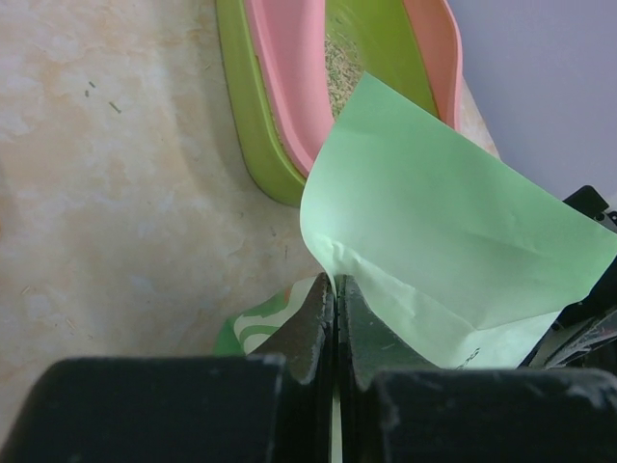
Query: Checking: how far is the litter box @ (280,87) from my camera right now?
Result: 35.0 centimetres
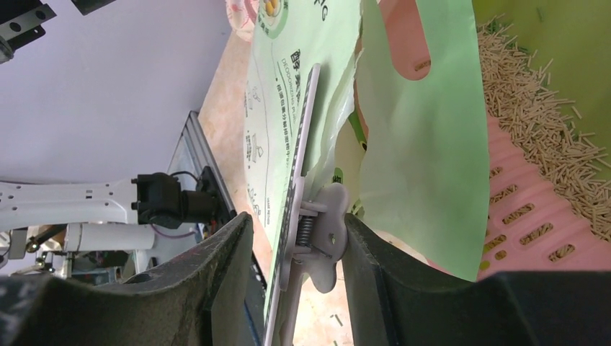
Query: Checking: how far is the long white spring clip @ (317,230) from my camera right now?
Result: 13.9 centimetres
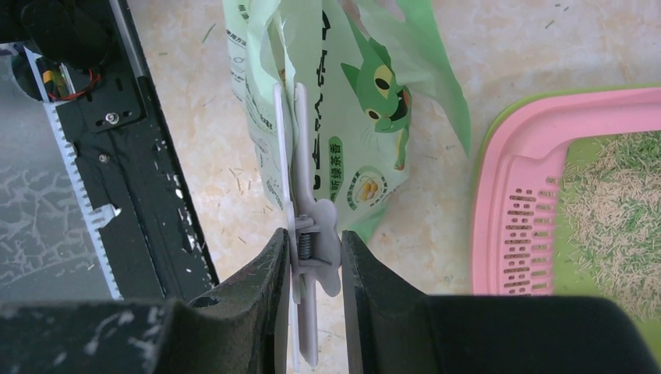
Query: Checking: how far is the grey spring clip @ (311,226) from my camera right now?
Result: 15.2 centimetres
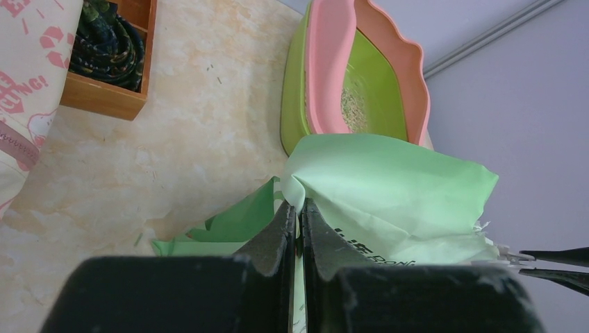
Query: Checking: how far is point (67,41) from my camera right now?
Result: 23.2 centimetres
